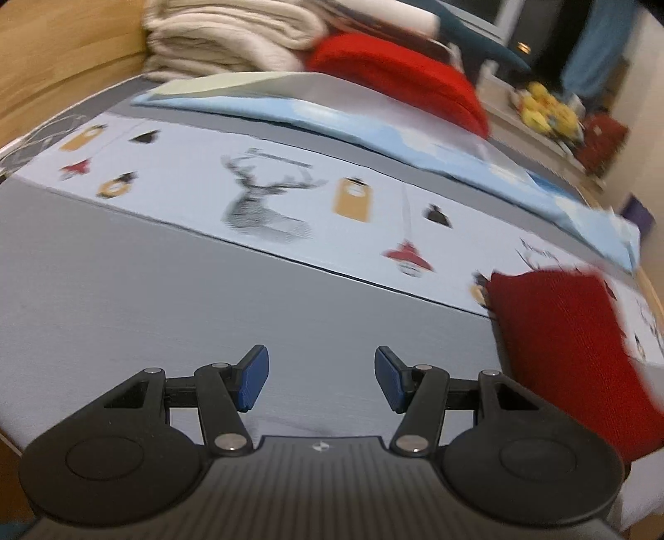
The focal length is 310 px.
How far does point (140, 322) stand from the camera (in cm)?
29.4

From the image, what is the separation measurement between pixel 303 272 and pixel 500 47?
102.0cm

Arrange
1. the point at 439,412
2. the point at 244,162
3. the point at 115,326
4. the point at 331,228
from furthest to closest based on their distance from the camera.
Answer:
the point at 244,162 > the point at 331,228 > the point at 115,326 > the point at 439,412

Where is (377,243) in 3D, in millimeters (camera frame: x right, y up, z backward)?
(83, 54, -471)

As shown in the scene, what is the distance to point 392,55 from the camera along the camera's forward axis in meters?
0.676

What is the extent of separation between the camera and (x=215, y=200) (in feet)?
1.487

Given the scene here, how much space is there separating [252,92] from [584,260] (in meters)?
1.056

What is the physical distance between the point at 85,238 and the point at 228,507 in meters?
0.450

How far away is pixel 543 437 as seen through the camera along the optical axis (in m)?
0.052

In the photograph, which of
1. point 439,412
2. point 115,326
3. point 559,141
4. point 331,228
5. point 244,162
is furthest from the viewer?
point 559,141

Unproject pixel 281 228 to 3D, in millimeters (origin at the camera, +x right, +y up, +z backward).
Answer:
(-60, 72, -443)

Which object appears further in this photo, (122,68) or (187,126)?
(122,68)

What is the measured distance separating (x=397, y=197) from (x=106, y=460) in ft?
1.994

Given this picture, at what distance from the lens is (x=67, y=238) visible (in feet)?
1.090

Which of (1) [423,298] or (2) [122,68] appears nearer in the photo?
(1) [423,298]

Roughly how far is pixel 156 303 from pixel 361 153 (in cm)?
56.4

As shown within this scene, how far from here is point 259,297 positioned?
35.5cm

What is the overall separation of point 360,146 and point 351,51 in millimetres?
295

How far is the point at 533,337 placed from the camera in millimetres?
326

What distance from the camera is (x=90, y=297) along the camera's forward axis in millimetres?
292

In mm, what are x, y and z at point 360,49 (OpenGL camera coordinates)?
(102, 624, -674)

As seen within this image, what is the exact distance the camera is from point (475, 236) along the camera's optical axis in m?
0.569

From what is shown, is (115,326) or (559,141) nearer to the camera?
(115,326)
